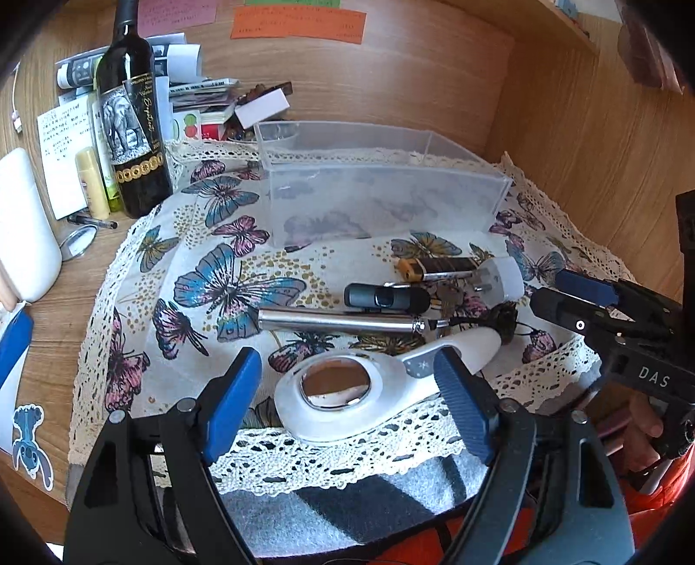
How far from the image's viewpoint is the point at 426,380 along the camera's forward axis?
0.128 m

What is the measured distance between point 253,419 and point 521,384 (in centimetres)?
17.1

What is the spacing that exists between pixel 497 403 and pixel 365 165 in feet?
0.559

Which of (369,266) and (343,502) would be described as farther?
(369,266)

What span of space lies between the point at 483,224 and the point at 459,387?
261mm

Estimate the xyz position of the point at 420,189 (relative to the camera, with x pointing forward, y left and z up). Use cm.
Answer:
(21.5, -6.3, 7.9)

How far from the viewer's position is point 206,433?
0.189 feet

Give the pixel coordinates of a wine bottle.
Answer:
(130, 131)

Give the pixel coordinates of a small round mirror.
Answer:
[78, 244]

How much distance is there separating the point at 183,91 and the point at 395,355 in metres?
0.352

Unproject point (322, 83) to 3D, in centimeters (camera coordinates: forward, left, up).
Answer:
(34.7, 4.1, 32.2)

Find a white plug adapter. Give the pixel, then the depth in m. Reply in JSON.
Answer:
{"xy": [504, 278], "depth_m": 0.183}

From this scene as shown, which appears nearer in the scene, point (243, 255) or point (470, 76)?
point (243, 255)

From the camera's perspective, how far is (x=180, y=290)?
0.541 ft

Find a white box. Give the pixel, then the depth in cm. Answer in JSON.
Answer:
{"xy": [263, 109], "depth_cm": 29.6}

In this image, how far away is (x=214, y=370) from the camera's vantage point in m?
0.133

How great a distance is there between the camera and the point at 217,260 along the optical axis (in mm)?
192

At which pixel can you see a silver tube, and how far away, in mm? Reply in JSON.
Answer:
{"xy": [339, 322], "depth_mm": 161}

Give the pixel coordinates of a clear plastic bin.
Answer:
[382,196]

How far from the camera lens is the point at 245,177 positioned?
0.296m

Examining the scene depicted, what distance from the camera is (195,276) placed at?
17.8 cm

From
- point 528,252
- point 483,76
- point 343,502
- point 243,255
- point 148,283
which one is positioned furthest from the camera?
point 483,76

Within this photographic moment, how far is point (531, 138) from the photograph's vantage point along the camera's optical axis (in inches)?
14.14
